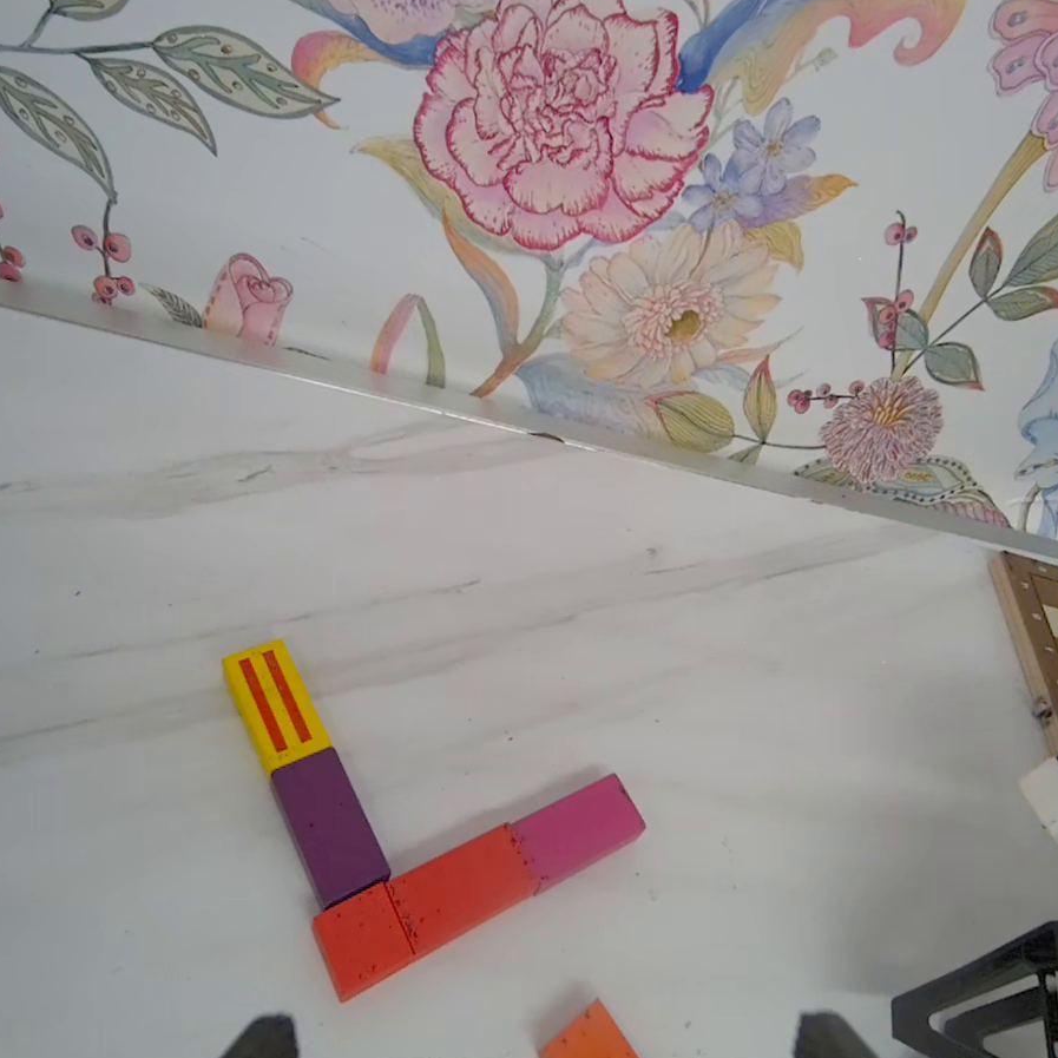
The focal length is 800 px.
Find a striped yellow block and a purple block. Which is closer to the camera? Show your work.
Striped yellow block: at (264, 678), depth ≈ 35.7 cm
Purple block: at (342, 855), depth ≈ 32.4 cm
Compare the depths: 32.4 < 35.7
Answer: purple block
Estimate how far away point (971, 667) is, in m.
0.515
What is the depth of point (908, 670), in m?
0.497
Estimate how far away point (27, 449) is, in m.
0.407
